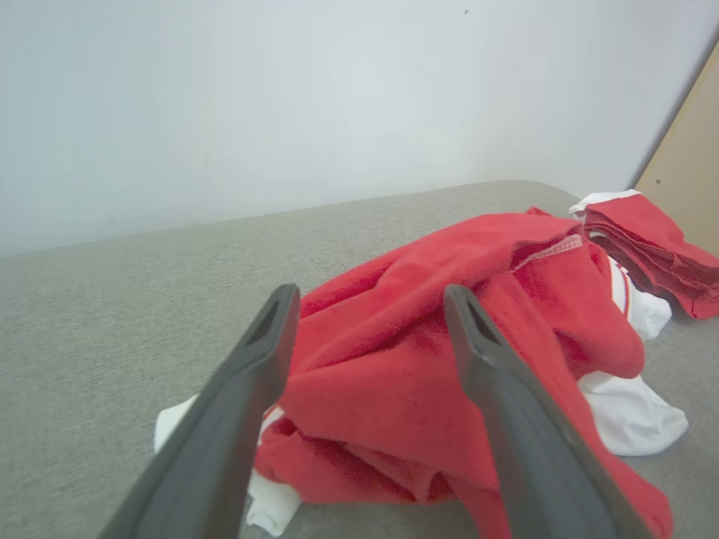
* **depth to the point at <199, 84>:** 41.7 cm
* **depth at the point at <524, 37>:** 62.1 cm
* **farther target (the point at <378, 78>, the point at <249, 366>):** the point at <378, 78>
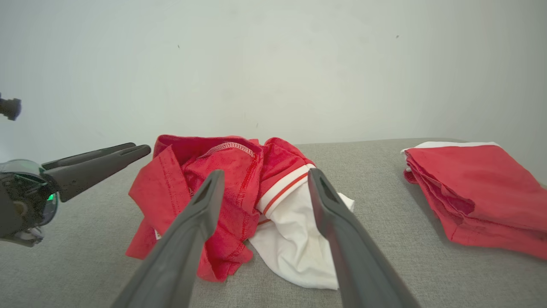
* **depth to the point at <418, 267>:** 19.2 cm
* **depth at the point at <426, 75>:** 52.1 cm
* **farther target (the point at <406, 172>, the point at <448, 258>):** the point at <406, 172>
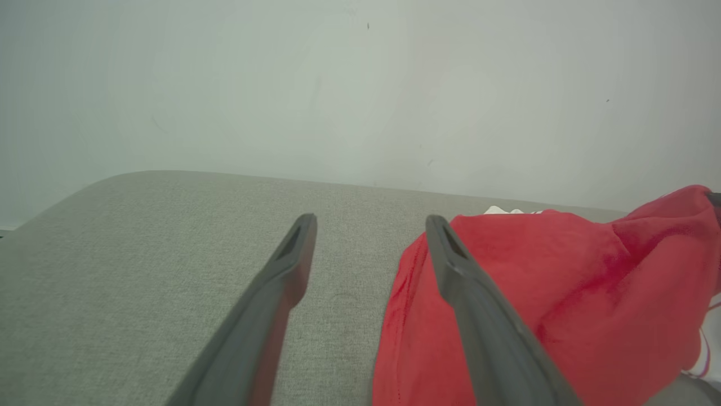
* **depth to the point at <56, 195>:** 58.1 cm
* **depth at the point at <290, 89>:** 52.7 cm
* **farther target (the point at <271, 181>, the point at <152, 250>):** the point at <271, 181>
